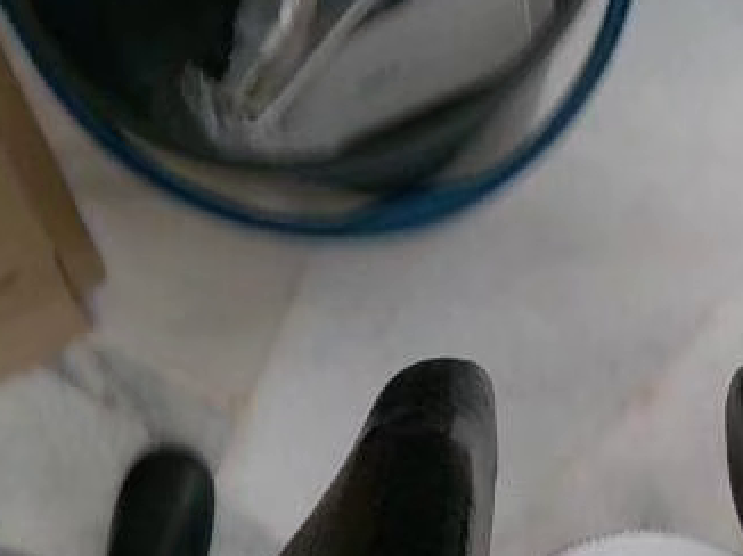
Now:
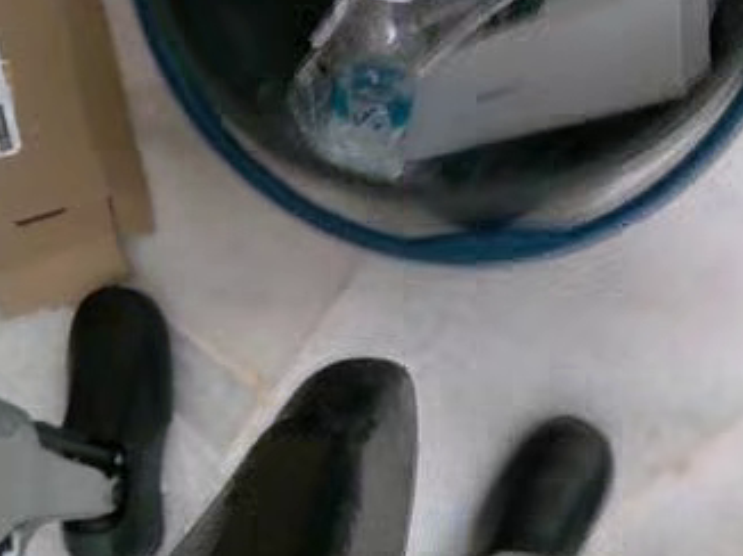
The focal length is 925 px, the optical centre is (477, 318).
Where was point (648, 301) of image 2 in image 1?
[584, 245]
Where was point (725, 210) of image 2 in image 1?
[640, 144]
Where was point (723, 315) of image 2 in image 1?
[658, 243]
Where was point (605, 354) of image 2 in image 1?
[554, 303]
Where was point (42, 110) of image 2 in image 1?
out of view
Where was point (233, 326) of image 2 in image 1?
[199, 352]
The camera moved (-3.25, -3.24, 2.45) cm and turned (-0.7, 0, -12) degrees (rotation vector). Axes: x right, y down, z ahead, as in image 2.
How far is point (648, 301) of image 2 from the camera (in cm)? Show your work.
In image 1: (584, 245)
Lens distortion: small
Corrected for the turn = (584, 245) rotated by (0.7, 0, 12) degrees = (598, 258)
Parallax in x = 598 − 648 = -50 px
Pixels from centre = 598 − 477 = 121 px
Depth = (focal length × move right − pixels from centre × move ahead) ÷ parallax = (925 × (-3.25) − 121 × 2.45) ÷ (-50) = (-3006.25 − 296.45) ÷ (-50) = -3302.7 ÷ (-50) = 66.1 cm
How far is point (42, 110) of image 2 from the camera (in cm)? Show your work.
In image 1: out of view, so can't triangulate
Depth by eye ≈ 66.3 cm
